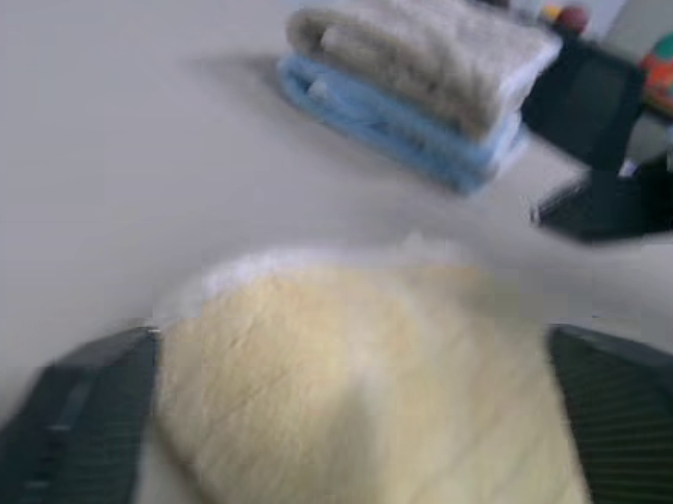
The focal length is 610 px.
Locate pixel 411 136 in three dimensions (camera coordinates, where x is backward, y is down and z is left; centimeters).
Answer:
(-40.1, -7.4, -4.8)

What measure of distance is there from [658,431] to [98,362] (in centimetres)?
7.1

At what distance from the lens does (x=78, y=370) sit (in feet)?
0.241

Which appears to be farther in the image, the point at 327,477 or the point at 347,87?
the point at 347,87

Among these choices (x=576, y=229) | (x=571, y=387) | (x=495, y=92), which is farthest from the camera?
(x=495, y=92)

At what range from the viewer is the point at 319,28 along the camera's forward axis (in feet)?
1.341

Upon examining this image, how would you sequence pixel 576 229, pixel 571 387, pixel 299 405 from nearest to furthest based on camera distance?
pixel 571 387 → pixel 299 405 → pixel 576 229

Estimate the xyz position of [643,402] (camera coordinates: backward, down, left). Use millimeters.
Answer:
(-77, 19, -39)

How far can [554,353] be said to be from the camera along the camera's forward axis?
0.103 m

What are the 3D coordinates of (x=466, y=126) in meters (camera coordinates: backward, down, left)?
(-0.384, -0.077, -0.080)

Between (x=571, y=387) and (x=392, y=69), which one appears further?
(x=392, y=69)

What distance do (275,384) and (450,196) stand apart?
0.287 meters

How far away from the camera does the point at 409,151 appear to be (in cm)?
40.5

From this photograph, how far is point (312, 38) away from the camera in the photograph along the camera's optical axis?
41.1cm

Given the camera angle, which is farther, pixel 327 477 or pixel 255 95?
pixel 255 95

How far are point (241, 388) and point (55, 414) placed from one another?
0.063 meters

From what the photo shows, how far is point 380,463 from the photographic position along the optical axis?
122 mm

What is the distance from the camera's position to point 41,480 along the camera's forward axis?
0.058 m

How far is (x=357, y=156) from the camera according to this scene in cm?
38.6

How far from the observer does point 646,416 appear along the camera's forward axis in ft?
0.248

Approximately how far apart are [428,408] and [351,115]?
0.292 meters

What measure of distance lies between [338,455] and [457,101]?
11.71 inches
